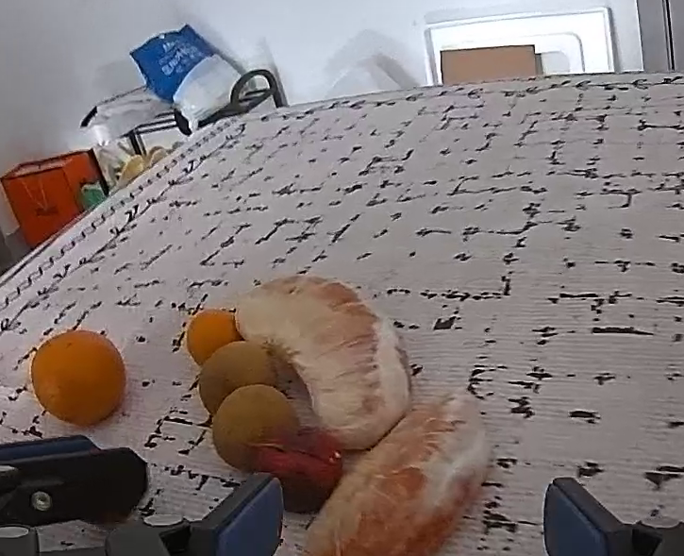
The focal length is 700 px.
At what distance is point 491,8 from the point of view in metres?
1.615

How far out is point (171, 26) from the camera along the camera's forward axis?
2013 millimetres

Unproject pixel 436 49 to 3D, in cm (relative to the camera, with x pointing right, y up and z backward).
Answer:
(22.9, 57.9, -170.9)

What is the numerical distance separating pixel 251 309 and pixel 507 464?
0.116m

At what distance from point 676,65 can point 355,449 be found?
158.1 centimetres

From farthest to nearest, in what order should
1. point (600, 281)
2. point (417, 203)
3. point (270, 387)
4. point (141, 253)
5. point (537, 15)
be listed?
point (537, 15)
point (141, 253)
point (417, 203)
point (600, 281)
point (270, 387)

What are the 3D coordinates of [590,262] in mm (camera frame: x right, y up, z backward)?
(95, 6, -260)

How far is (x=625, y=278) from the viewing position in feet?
0.810

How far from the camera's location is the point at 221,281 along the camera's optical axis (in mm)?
324

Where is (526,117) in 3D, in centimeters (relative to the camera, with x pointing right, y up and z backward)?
(11.3, 10.1, -42.1)

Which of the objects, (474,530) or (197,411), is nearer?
(474,530)

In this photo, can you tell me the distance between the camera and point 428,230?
30.8cm

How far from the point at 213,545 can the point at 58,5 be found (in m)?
2.398

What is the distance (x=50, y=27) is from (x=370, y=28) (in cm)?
114.7

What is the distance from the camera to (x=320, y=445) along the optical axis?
0.649 feet

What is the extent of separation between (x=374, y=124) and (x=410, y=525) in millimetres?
356

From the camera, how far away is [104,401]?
0.848 ft

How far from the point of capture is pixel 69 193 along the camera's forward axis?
2297 mm

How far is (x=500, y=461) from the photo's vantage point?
0.194m

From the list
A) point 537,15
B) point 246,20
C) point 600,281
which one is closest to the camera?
point 600,281

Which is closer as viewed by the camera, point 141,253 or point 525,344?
point 525,344

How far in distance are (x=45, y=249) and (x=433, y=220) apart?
0.283 metres

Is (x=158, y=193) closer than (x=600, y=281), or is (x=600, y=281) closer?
(x=600, y=281)
